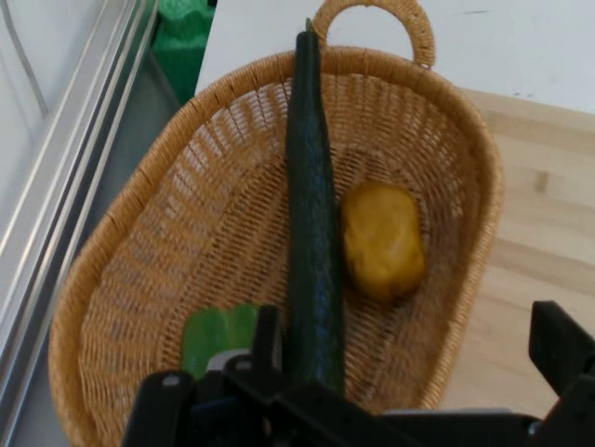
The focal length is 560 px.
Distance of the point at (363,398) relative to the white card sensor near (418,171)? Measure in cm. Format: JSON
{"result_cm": null}
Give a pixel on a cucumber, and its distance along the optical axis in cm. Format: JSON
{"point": [312, 214], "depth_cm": 40.0}
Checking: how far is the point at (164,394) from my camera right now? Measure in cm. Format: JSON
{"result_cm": 11.8}
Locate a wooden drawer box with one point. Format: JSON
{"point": null}
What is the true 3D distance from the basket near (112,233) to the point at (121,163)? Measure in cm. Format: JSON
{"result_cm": 42.3}
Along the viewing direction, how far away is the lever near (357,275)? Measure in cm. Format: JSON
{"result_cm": null}
